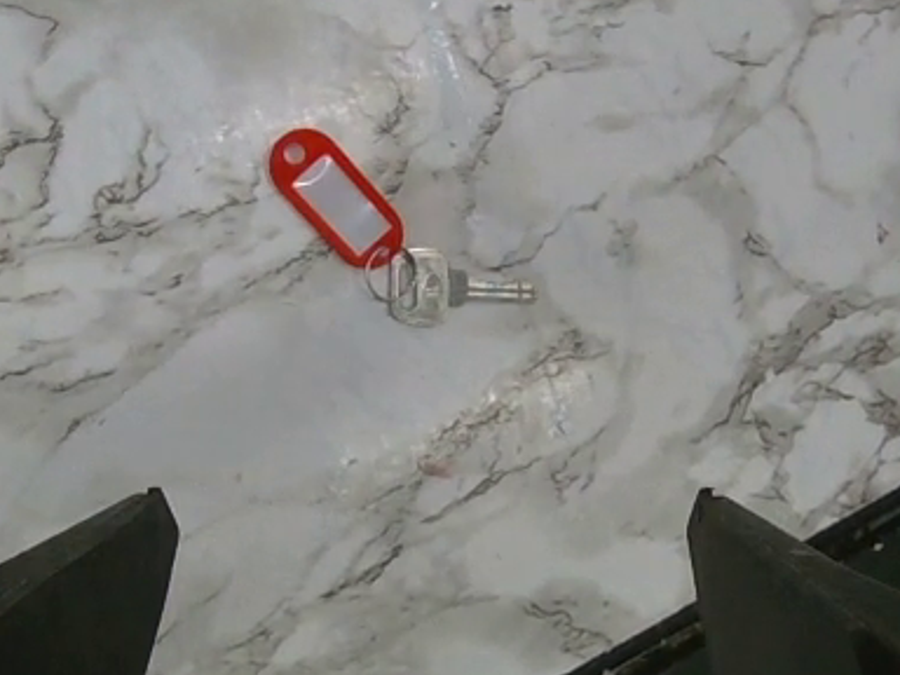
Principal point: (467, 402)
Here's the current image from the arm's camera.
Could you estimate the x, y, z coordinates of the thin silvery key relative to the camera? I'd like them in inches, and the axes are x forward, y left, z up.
(11.8, 0.5, 1.5)

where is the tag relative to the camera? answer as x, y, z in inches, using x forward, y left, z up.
(10.9, 1.8, 2.7)

